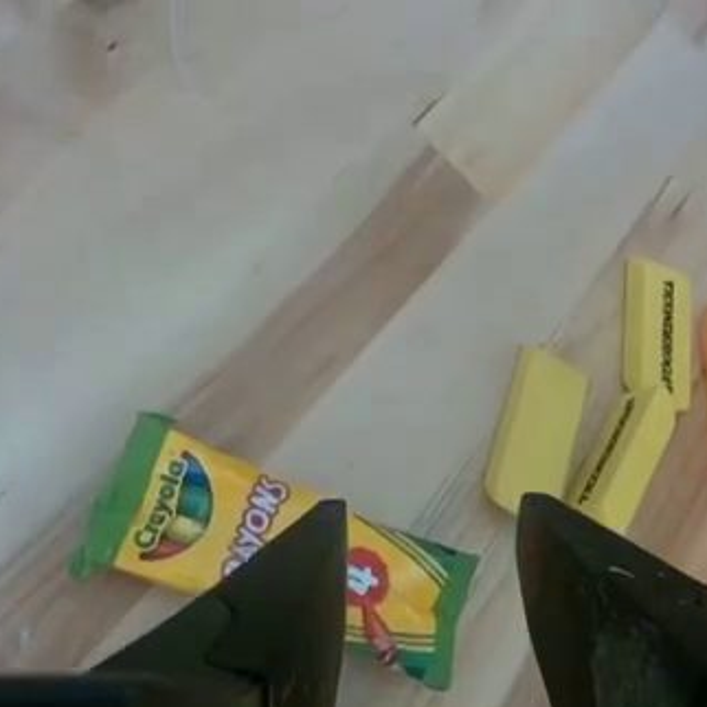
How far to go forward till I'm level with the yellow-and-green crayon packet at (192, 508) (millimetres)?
about 51 mm
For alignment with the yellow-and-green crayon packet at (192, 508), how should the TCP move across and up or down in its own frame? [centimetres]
5.3 cm to the left, 2.5 cm down
